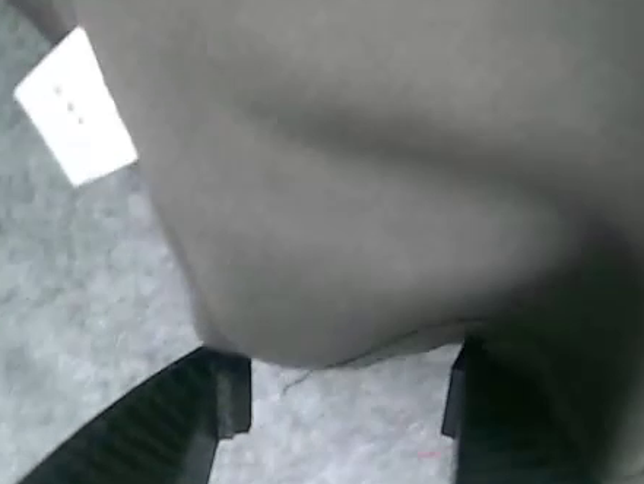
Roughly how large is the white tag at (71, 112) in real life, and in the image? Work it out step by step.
True size ≈ 2.5 cm
Edges: (46, 55), (99, 177)
Apparent size = sqrt((99 - 46)^2 + (177 - 55)^2) = 133 px
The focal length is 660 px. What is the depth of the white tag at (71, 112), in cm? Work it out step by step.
Depth = focal length * true size / apparent size = 660 * 2.5 / 133 = 12.4 cm
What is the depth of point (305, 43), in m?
0.113
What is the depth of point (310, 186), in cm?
12.3
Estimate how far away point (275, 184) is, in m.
0.123
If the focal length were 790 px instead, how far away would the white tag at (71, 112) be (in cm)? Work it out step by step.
Depth = focal length * true size / apparent size = 790 * 2.5 / 133 = 14.8 cm
